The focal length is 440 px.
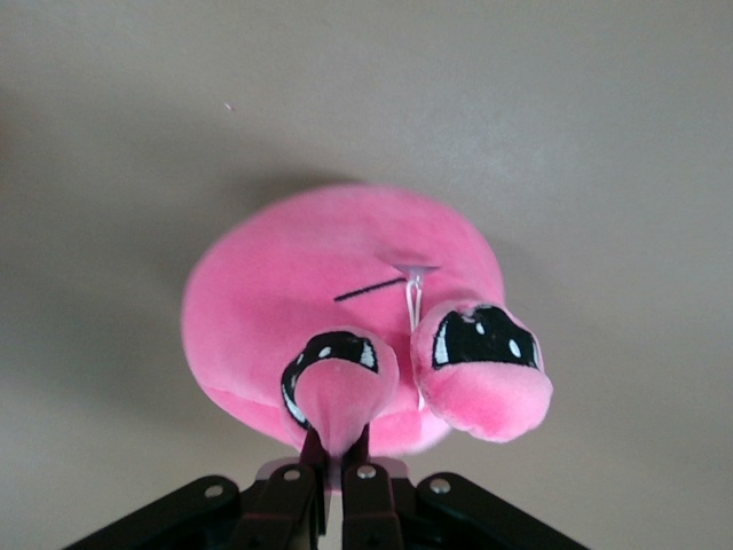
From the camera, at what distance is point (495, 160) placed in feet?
1.175

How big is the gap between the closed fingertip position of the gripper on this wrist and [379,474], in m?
0.050

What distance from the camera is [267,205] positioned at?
0.371 meters

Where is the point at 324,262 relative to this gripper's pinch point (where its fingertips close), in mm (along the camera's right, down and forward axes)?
(-20, -69, 147)

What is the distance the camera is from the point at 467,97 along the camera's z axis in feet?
1.132

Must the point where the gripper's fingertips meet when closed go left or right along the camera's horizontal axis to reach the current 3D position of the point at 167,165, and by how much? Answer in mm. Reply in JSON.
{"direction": "left", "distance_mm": 155}

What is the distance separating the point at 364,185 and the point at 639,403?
1.087 ft

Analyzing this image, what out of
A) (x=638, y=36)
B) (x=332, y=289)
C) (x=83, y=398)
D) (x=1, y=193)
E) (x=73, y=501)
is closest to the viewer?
(x=332, y=289)

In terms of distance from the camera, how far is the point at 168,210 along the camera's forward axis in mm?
372

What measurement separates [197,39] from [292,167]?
0.387 feet

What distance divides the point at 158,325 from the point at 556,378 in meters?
0.370

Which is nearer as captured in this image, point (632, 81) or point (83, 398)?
point (632, 81)

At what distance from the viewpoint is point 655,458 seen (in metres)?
0.435

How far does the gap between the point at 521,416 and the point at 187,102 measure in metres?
0.329

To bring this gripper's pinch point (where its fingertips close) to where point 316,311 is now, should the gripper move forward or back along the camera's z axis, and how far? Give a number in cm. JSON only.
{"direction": "forward", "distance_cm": 14.0}

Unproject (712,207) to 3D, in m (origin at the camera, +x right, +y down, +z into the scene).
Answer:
(0.287, -0.057, 0.366)

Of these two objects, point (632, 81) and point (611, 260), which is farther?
point (611, 260)

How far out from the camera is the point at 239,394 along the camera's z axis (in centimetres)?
32.1

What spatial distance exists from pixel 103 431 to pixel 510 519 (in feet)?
1.506

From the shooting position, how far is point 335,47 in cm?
33.6

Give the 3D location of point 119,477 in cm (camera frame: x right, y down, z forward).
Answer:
(-25.6, 20.5, 45.0)

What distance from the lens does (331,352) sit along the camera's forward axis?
16.4cm

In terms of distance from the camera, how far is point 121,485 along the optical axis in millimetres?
452

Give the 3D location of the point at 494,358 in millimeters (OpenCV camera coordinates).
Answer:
(65, 42, 230)

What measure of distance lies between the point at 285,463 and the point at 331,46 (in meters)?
0.311

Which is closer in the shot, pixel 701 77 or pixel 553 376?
pixel 701 77

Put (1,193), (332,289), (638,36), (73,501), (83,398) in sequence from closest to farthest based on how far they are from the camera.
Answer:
(332,289) < (638,36) < (1,193) < (83,398) < (73,501)
